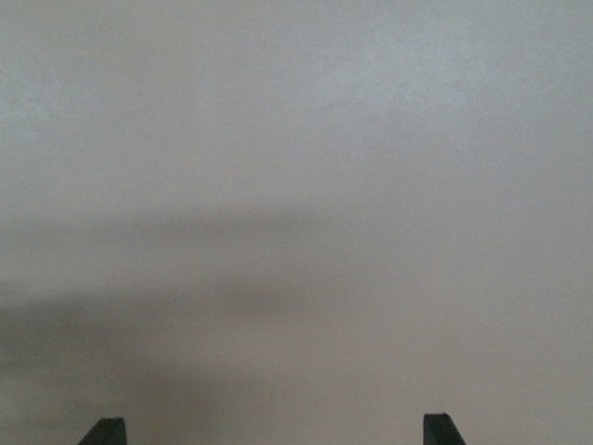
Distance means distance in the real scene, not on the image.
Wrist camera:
the point at column 453, row 346 to the point at column 56, row 53 dist	59.5cm
depth to the point at column 56, row 53	59.7cm
the point at column 453, row 346 z-depth	62.7cm
the point at column 571, row 224 ↔ the point at column 167, row 12 distance	53.5cm
